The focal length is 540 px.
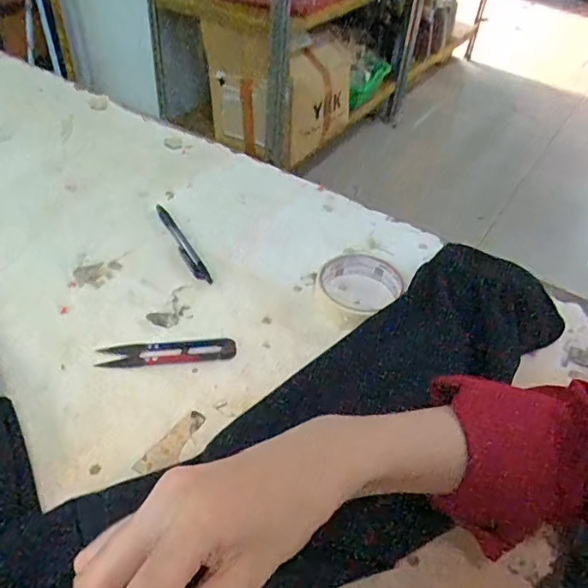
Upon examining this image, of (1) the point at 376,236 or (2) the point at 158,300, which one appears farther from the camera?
(1) the point at 376,236

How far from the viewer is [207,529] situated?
0.672 ft

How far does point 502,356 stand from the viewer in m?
0.511

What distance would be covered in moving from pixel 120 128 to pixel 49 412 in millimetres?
456

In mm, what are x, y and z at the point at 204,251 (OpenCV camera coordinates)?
(-95, -45, 570)

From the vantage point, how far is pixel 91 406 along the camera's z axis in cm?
42.7

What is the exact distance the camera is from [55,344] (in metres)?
0.469

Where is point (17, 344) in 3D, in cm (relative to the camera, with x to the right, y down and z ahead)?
(-23.8, 4.3, 46.3)

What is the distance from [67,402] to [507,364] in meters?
0.394

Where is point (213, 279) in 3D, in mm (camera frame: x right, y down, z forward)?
(-81, -14, 542)

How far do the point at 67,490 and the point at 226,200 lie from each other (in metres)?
0.378

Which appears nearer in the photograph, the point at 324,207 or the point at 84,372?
the point at 84,372

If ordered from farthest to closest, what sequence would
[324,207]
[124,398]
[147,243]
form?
[324,207] > [147,243] > [124,398]

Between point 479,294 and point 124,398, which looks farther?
point 479,294

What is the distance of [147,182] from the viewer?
65.4cm

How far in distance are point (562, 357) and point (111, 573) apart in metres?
0.427

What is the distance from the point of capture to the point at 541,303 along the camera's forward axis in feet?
1.716

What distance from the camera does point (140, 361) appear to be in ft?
1.507

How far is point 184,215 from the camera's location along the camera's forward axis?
613mm

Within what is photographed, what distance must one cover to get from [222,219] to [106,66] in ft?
3.139

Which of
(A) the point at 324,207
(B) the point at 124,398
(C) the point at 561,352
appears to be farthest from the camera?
(A) the point at 324,207

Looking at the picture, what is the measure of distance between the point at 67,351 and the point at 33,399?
0.168 feet

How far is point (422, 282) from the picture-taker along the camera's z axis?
1.702 feet
